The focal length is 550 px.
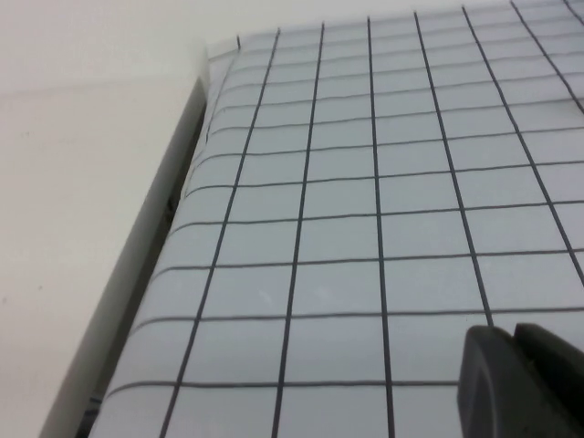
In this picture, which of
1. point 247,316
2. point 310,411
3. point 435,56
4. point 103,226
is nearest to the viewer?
point 310,411

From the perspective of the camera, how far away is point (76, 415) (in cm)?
32.3

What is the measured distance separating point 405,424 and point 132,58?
583 mm

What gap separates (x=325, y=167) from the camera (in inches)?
16.17

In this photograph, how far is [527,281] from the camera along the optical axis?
0.295m

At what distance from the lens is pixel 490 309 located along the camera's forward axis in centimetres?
28.4

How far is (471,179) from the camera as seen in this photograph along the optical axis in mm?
371

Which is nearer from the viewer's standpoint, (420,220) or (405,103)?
(420,220)

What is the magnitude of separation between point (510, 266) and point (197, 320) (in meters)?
0.174

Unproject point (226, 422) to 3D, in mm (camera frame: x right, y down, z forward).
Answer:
(-31, 91, 255)

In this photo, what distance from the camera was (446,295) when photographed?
11.63 inches

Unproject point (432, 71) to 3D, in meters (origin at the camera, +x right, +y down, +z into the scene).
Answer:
(0.127, -0.141, 0.516)

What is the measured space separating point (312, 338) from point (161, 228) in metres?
0.240

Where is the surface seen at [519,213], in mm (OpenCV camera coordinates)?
(135, -7, 336)

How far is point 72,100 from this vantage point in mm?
655

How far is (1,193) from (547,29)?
54.5 cm

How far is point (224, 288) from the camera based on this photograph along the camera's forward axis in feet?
1.061

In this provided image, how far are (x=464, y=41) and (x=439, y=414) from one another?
1.406 feet

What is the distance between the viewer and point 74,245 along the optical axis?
0.427 metres

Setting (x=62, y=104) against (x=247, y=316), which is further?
(x=62, y=104)

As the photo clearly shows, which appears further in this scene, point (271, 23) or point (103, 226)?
point (271, 23)

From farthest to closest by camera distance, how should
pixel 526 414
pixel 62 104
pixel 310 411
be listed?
pixel 62 104
pixel 310 411
pixel 526 414

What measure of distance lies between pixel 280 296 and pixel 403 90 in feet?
0.861
